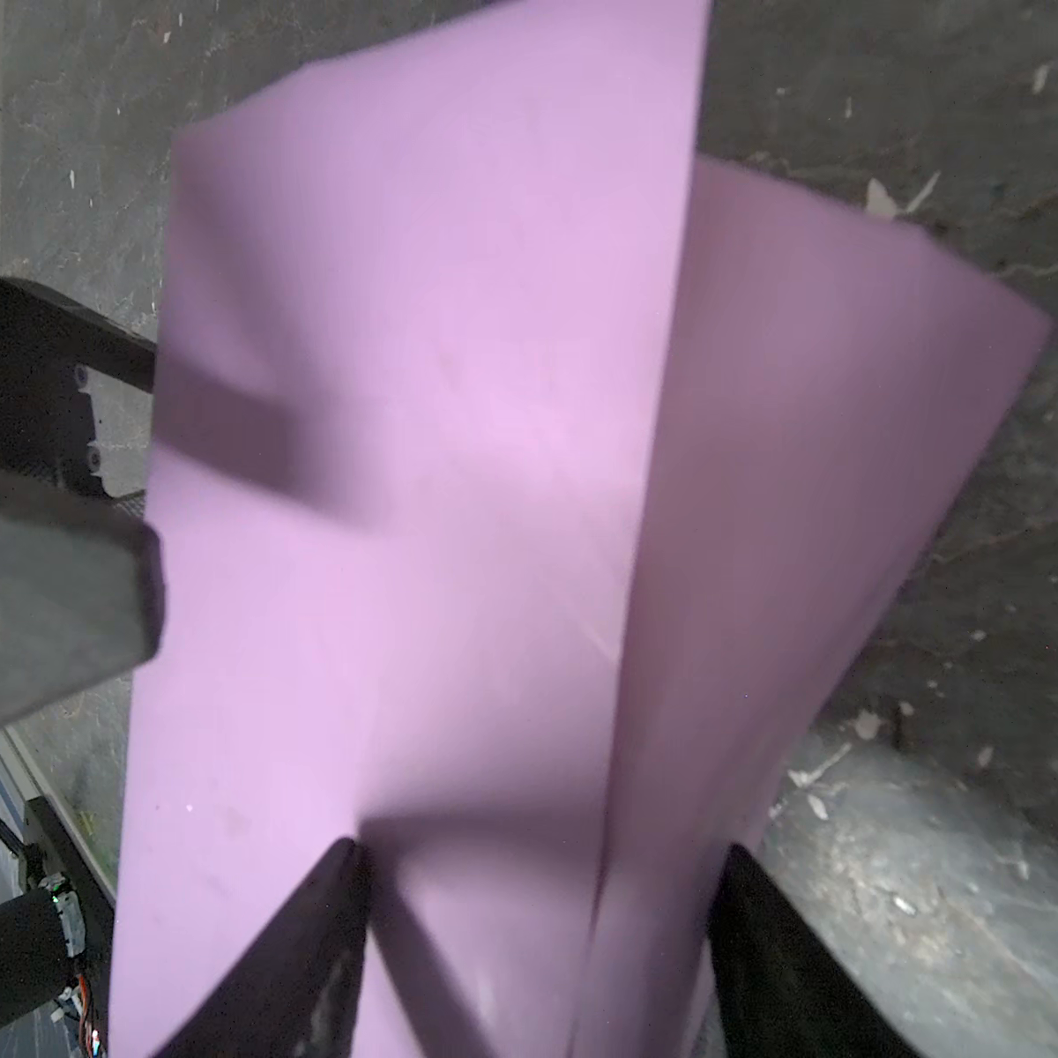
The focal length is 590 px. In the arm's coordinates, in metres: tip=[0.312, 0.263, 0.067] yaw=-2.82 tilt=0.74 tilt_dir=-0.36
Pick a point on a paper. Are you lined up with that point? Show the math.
Paper: pixel (583, 409)
Where the gripper would land if it went straight down: (538, 868)
Offset right in the picture ≈ 0.026 m
Offset up in the picture ≈ 0.062 m
Picture right, in the arm's axes = (cos(yaw), sin(yaw)) = (cos(-2.82), sin(-2.82)) = (-0.949, -0.316)
Picture up, in the arm's axes = (-sin(yaw), cos(yaw)) = (0.316, -0.949)
Move = offset right × picture right + offset up × picture up = 0.026 × (-0.949, -0.316) + 0.062 × (0.316, -0.949) = (-0.005, -0.067) m
Goal = tip + move = (0.312, 0.263) + (-0.005, -0.067) = (0.307, 0.196) m
Length of the move = √((-0.005)² + (-0.067)²) = 0.067 m
Lined up (within 0.02 m)? 0.067 ≥ 0.02, so no
